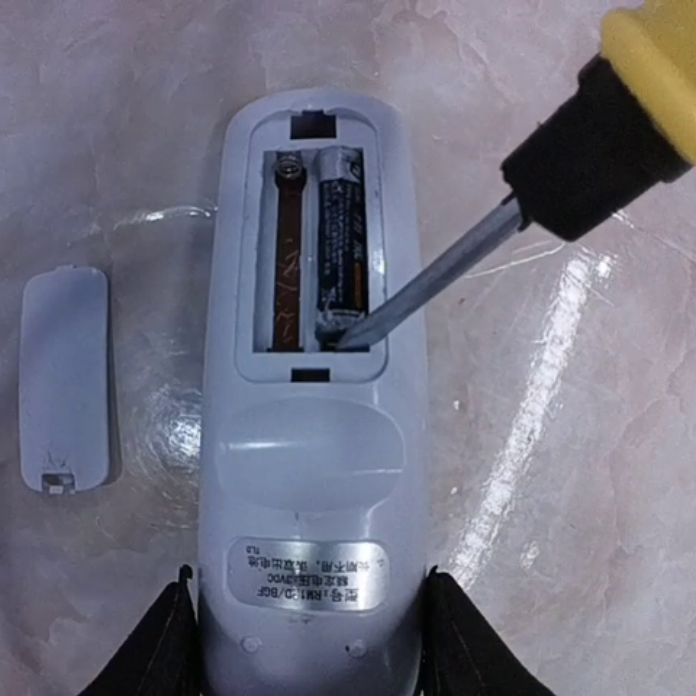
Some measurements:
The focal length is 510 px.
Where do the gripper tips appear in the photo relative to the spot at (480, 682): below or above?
Above.

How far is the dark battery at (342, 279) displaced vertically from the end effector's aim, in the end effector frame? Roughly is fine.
Up 6 cm.

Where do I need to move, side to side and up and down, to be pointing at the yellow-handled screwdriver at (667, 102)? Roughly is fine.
Right 3 cm, then up 9 cm.

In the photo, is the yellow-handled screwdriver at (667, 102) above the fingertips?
Yes.

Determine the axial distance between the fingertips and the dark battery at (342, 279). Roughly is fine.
3 cm.

